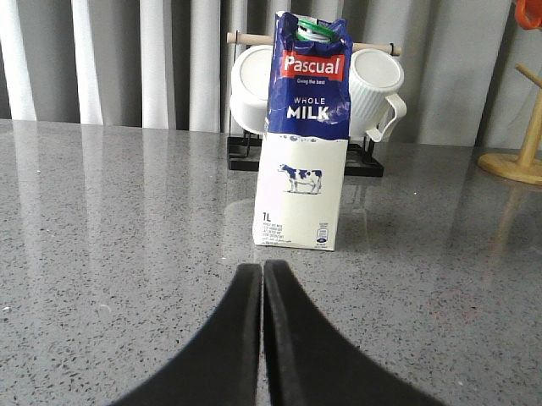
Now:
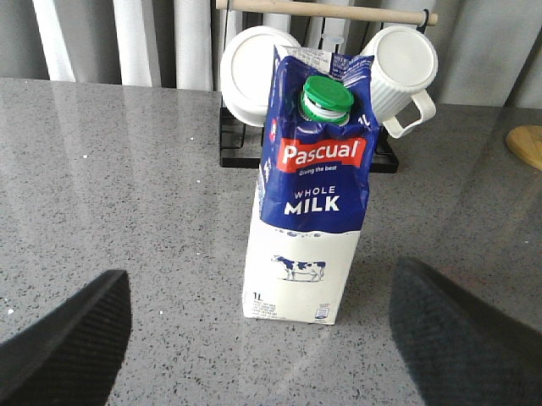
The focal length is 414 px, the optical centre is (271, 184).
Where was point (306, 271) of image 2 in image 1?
[306, 181]
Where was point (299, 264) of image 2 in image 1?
[300, 172]
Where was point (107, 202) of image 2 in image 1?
[133, 184]
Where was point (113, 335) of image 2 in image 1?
on the gripper
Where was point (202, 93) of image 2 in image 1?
[212, 133]
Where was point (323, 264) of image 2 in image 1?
[320, 173]
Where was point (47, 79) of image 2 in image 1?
[78, 122]
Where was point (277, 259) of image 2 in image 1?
[282, 168]
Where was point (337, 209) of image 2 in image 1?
[327, 118]
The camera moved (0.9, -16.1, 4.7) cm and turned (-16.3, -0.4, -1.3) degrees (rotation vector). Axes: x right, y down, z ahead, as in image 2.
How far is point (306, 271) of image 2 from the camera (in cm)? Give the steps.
In image 1: (306, 181)
Lens distortion: small
Without the rotation = (306, 181) rotated by (16.3, 0.4, 1.3) degrees = (312, 61)
Disparity in y = 61 - 271 = -210 px
Pixels from centre = 61 - 184 = -123 px
Depth = (focal length * move down - pixels from centre * move ahead) / disparity = (414 * (-16.1) - (-123) * 4.7) / (-210) = (-6665.4 - (-578.1)) / (-210) = -6087.3 / (-210) = 29.0 cm
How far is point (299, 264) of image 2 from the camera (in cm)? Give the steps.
In image 1: (300, 172)
Lens distortion: small
Without the rotation = (300, 172) rotated by (16.3, 0.4, 1.3) degrees = (306, 51)
Disparity in y = 51 - 264 = -213 px
Pixels from centre = 51 - 184 = -133 px
Depth = (focal length * move down - pixels from centre * move ahead) / disparity = (414 * (-16.1) - (-133) * 4.7) / (-213) = (-6665.4 - (-625.1)) / (-213) = -6040.3 / (-213) = 28.4 cm
